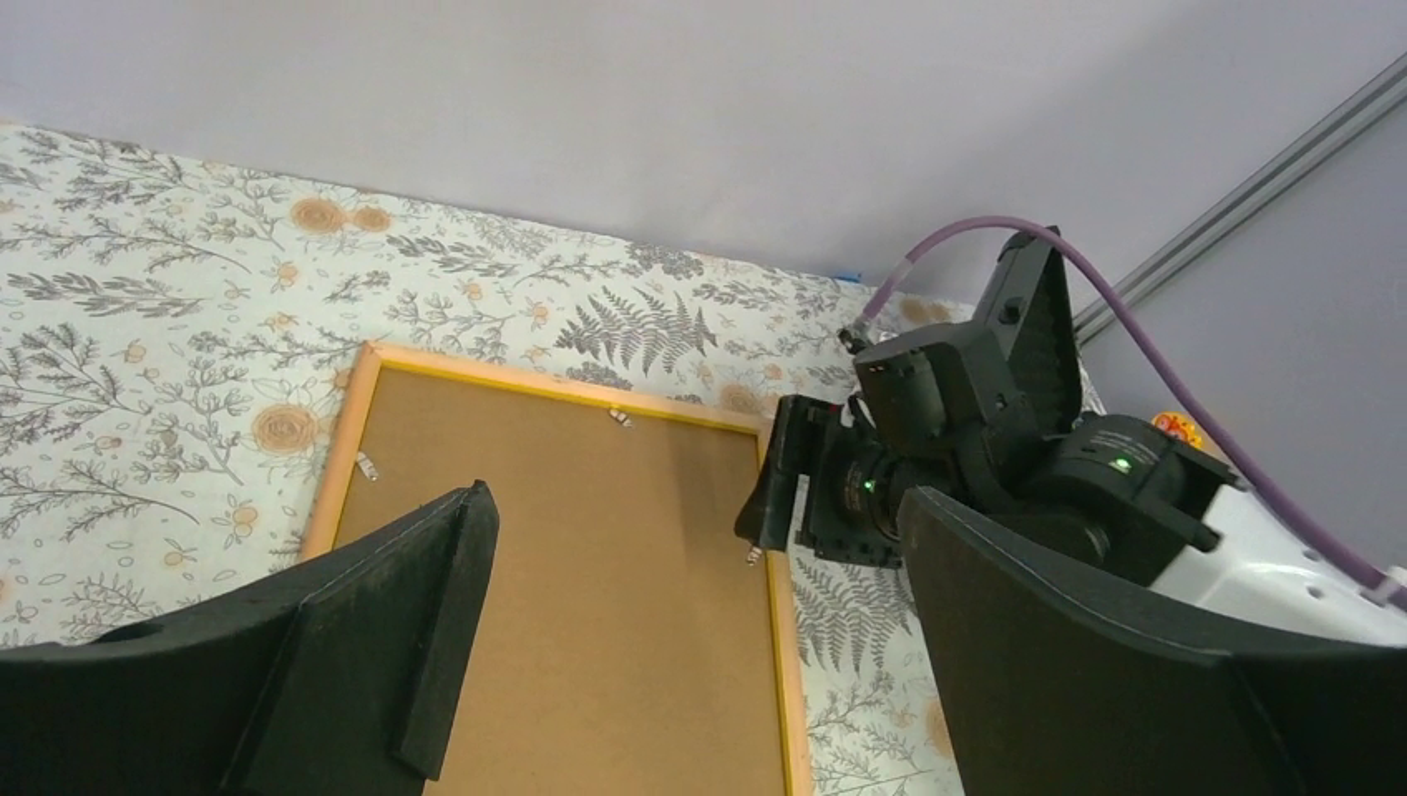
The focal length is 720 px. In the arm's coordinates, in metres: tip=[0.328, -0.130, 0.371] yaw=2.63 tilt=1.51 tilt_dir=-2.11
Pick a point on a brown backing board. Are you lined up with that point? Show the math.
Brown backing board: at (632, 695)
Where the gripper would land, going straight down: (472, 764)
Error right in the picture ≈ 0.095 m
Error up in the picture ≈ 0.048 m
Picture right, in the arm's axes = (cos(yaw), sin(yaw)) = (cos(2.63), sin(2.63)) = (-0.872, 0.490)
Picture up, in the arm's axes = (-sin(yaw), cos(yaw)) = (-0.490, -0.872)
Move = error right × picture right + error up × picture up = 0.095 × (-0.872, 0.490) + 0.048 × (-0.490, -0.872) = (-0.106, 0.005) m
Goal = tip + move = (0.328, -0.130) + (-0.106, 0.005) = (0.222, -0.125) m
Distance to move = √((-0.106)² + 0.005²) = 0.106 m
Lined up (within 0.02 m)? 0.106 ≥ 0.02, so no
